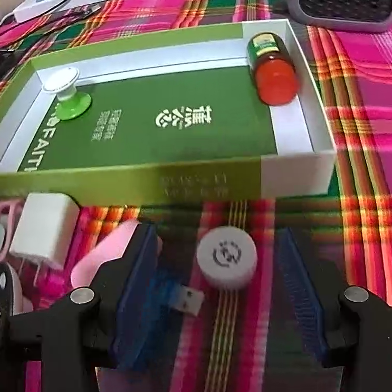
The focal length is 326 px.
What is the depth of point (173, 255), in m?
0.160
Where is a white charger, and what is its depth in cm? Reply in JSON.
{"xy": [44, 228], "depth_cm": 15.7}
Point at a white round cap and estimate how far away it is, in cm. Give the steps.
Position in the image: (226, 257)
Edge pixels: (196, 258), (257, 258)
Span in pixels = 257 - 196 = 61 px
Real span ≈ 2.7 cm
Depth = focal length × real span / span in pixels = 326 × 2.7 / 61 = 14.4 cm
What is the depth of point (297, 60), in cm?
21.8
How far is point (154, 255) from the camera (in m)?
0.107
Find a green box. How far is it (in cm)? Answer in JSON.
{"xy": [138, 180], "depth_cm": 16.2}
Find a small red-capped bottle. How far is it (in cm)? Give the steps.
Position in the image: (274, 62)
Edge pixels: (251, 75), (293, 62)
Span in pixels = √((293 - 251)² + (75 - 62)²) = 44 px
Real span ≈ 3.0 cm
Depth = focal length × real span / span in pixels = 326 × 3.0 / 44 = 22.2 cm
